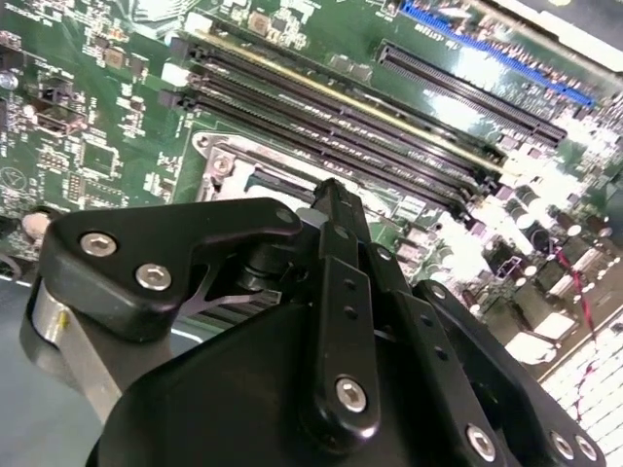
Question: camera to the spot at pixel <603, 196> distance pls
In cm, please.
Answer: 19.2 cm.

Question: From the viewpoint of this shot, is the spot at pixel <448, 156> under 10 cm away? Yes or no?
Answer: No.

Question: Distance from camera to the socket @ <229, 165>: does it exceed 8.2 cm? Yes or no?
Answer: Yes.

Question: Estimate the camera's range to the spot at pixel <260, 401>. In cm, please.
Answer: 6.5 cm.

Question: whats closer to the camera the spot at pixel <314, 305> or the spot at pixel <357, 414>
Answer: The spot at pixel <357, 414>.

